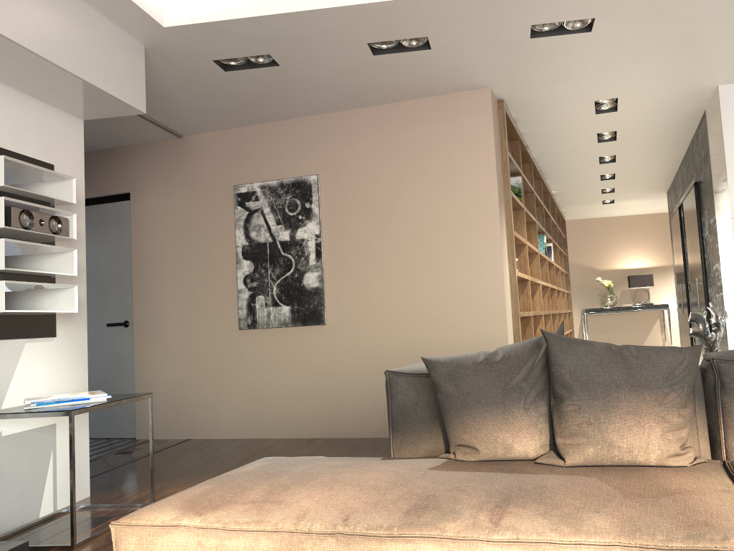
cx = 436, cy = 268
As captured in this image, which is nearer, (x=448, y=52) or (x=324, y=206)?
(x=448, y=52)

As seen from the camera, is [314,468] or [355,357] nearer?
[314,468]

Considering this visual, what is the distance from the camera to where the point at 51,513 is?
124 inches

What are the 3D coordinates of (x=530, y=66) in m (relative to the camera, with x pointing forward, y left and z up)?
(4.24, -0.64, 1.36)

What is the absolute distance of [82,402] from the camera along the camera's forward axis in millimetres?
2850

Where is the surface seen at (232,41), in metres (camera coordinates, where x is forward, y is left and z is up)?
(3.62, 1.17, 1.30)

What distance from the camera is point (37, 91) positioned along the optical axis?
10.3 ft

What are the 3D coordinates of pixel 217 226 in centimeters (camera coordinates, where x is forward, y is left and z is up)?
(516, 179, 35)

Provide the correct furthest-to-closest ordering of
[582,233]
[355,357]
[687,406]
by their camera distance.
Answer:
[582,233]
[355,357]
[687,406]

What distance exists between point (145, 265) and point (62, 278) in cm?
204

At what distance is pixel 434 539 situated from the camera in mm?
1375

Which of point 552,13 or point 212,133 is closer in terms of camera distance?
point 552,13

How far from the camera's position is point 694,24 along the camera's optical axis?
375 cm

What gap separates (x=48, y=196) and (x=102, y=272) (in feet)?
9.14

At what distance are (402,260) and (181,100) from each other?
1939mm

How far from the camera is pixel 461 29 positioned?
363 centimetres

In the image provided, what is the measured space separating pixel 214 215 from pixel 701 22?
150 inches

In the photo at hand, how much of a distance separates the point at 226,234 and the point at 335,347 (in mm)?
1327

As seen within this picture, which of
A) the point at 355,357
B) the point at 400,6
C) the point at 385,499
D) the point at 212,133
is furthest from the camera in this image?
the point at 212,133

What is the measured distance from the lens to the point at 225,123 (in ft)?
16.5

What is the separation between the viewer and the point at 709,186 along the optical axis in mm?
5511

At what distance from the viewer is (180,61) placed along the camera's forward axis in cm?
384

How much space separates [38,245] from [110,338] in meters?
2.83
